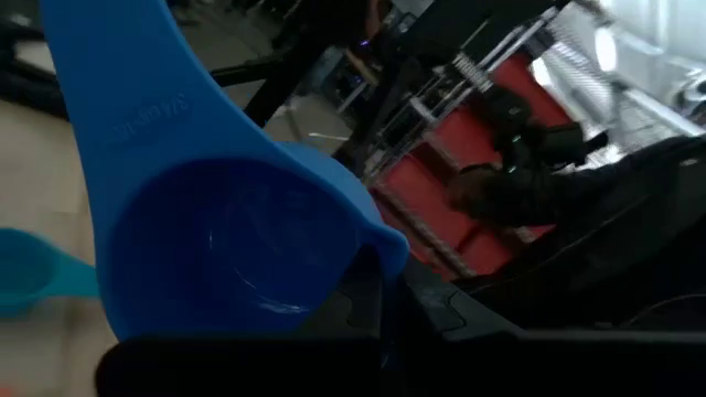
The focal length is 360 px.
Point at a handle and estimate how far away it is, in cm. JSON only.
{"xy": [74, 282], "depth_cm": 31.1}
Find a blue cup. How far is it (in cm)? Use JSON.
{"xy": [42, 274], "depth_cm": 30.6}
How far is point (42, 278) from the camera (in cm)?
30.4
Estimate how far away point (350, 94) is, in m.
5.216
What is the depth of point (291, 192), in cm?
13.6
